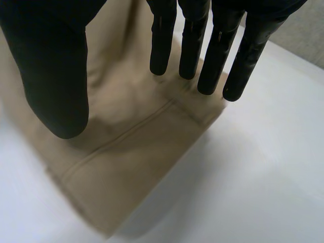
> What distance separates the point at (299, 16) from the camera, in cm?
61.8 cm
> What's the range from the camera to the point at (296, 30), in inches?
24.8 in
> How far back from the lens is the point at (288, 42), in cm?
65.7 cm
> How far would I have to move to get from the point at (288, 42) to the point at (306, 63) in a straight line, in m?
0.111 m
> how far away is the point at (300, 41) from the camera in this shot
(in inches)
24.7 in
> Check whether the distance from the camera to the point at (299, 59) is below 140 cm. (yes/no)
yes
